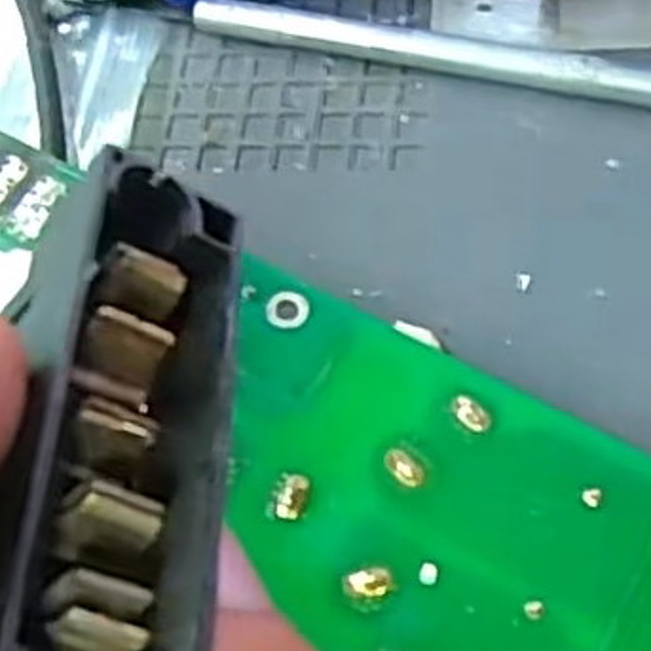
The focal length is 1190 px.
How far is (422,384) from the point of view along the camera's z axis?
0.165 metres

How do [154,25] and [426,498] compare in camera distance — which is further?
[154,25]

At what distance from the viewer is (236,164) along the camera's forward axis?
0.773 feet

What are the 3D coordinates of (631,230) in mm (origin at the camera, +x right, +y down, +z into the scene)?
(55, -17, 212)

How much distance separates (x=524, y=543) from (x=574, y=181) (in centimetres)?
8.7

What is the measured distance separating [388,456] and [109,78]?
0.126 metres

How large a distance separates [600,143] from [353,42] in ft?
0.179

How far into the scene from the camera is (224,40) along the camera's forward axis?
0.249 metres

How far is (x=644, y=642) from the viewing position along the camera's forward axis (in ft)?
0.482

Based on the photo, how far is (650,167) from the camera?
217mm

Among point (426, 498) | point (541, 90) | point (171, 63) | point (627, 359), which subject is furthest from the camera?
point (171, 63)

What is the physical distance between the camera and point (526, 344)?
206mm

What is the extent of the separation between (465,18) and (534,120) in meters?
0.031

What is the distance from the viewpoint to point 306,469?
161mm

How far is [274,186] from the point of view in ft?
0.759

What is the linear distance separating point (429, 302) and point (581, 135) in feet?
0.148

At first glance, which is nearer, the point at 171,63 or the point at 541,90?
the point at 541,90

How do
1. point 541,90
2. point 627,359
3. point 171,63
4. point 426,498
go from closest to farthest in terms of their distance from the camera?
point 426,498, point 627,359, point 541,90, point 171,63

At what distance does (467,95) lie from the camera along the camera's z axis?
23.2 centimetres

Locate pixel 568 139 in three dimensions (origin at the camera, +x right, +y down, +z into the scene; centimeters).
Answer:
(4.6, -3.5, 22.3)

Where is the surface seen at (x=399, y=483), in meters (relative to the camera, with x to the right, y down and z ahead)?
(0.010, 0.021, 0.159)

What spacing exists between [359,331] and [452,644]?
0.045 meters
